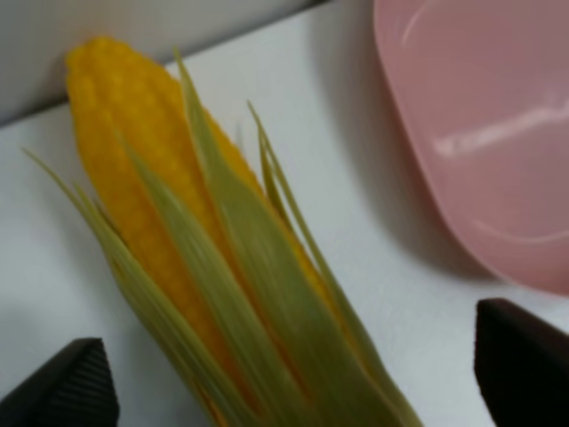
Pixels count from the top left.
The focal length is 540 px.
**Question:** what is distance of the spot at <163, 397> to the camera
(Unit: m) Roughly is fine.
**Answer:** About 0.15m.

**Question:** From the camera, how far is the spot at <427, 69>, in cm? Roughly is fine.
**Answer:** Roughly 19cm from the viewpoint.

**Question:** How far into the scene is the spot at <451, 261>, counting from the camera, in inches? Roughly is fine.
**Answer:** Approximately 7in.

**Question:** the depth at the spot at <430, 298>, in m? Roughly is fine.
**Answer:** I'd estimate 0.18m.

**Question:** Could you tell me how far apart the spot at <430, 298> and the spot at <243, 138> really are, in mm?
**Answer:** Somewhere around 80mm.

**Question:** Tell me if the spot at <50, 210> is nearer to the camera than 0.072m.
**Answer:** No.

